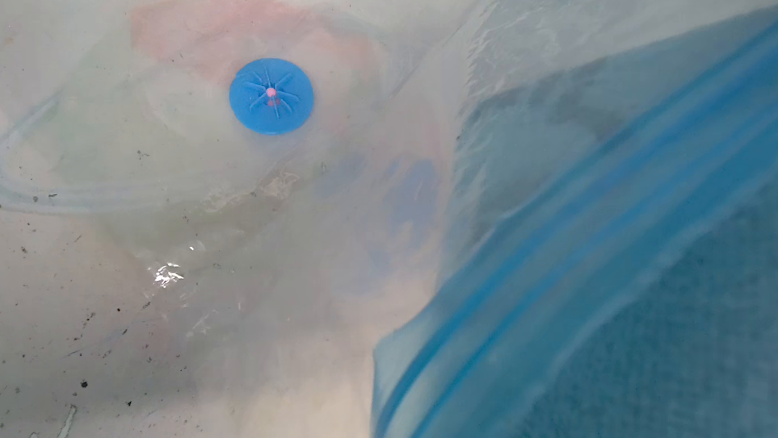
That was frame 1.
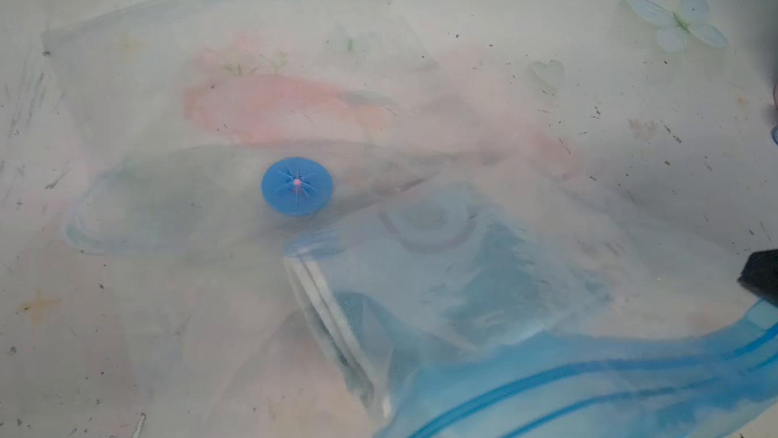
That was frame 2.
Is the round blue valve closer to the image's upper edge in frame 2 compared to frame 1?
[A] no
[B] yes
[A]
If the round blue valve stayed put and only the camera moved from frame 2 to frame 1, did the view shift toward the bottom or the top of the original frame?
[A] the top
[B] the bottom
[B]
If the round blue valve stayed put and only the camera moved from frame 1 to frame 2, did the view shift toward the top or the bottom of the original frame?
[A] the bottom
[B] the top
[B]
